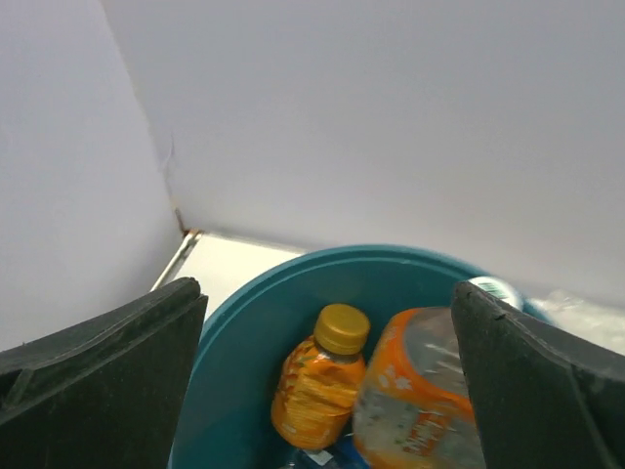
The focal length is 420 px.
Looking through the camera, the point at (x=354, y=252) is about 306 mm away.
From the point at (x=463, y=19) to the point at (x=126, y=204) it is 464 mm.
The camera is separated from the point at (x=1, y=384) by 65 mm.
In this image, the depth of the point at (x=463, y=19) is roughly 383 mm.
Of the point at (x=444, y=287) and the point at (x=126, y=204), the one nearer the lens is the point at (x=444, y=287).
